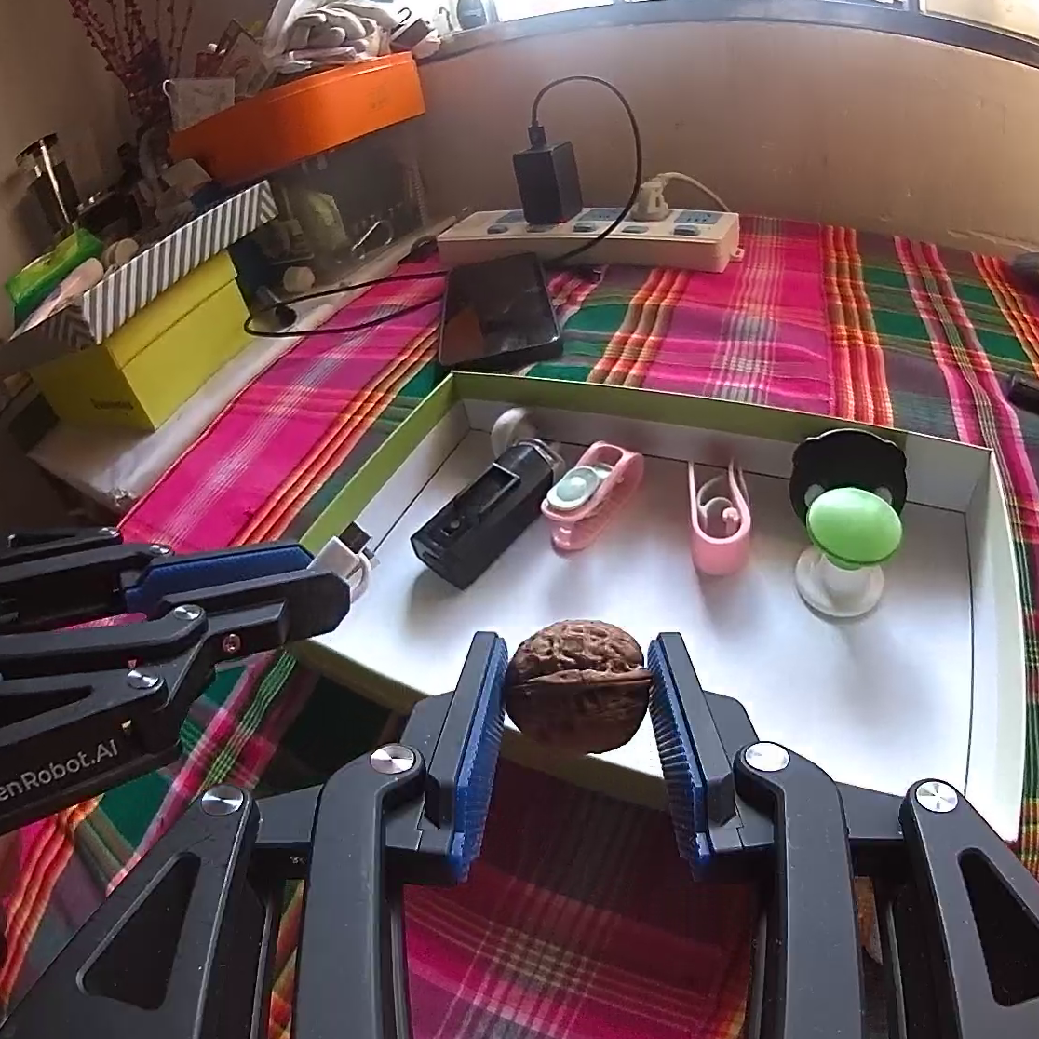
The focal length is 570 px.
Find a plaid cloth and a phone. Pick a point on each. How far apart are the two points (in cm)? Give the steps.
Plaid cloth: pixel (577, 963), depth ≈ 11.9 cm
Phone: pixel (500, 324), depth ≈ 34.6 cm
Difference across the image ≈ 24.2 cm
Depth difference = 34.6 - 11.9 = 22.7 cm
Distance = √(difference across the image² + depth difference²) = √(24.2² + 22.7²) = 33.2 cm
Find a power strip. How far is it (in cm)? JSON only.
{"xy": [692, 239], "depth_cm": 37.4}
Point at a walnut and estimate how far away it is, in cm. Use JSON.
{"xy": [577, 685], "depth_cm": 10.5}
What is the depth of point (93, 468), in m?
0.356
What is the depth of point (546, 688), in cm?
10.6
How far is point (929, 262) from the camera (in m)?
0.377
